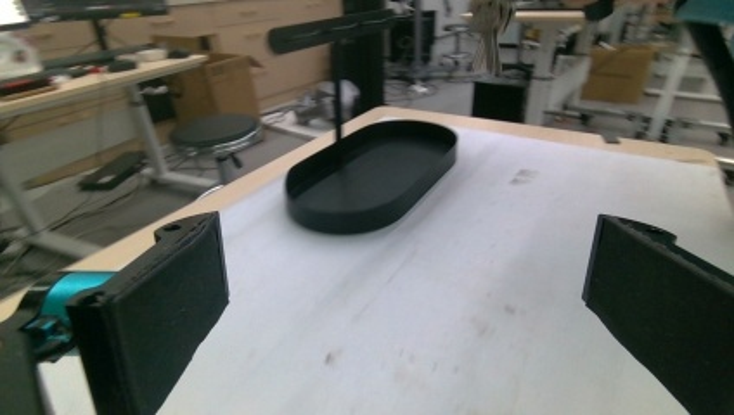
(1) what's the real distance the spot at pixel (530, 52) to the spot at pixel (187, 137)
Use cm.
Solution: 390.5
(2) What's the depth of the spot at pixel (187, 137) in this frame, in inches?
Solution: 49.5
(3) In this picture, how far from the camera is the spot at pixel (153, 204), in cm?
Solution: 181.6
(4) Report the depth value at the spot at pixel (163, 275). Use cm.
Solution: 6.4
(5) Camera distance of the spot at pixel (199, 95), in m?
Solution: 2.176
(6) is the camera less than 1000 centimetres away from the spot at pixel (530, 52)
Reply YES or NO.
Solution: YES
